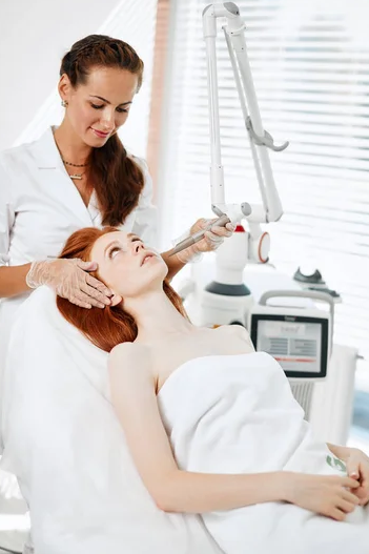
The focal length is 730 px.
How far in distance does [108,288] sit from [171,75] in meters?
2.24

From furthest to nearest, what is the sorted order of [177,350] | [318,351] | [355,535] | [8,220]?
[318,351], [8,220], [177,350], [355,535]

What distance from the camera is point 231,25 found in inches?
58.5

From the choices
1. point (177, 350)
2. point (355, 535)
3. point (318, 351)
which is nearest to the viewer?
point (355, 535)

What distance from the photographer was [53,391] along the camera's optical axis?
1334 millimetres

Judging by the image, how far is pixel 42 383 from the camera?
1351 mm

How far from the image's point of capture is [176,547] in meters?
1.14

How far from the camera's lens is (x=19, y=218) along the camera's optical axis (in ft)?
5.79

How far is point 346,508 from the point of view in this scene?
1145 millimetres

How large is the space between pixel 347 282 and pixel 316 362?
128 cm

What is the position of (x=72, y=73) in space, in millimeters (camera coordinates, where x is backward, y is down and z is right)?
(-1677, -469, -259)

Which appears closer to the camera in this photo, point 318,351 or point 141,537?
point 141,537

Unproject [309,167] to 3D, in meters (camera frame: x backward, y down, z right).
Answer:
(-3.28, -0.49, 0.56)

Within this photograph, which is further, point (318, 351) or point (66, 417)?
point (318, 351)

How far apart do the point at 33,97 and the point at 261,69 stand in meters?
1.13

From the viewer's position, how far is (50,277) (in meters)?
1.51

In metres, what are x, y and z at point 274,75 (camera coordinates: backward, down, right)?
(-3.29, -0.91, 0.41)

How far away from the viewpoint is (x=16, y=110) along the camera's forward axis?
8.87 ft

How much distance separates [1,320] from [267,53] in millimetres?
2080

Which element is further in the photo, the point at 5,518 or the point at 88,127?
the point at 5,518

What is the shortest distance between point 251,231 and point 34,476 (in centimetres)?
116

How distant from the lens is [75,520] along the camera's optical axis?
1.17 meters

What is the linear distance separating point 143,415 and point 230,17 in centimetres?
81
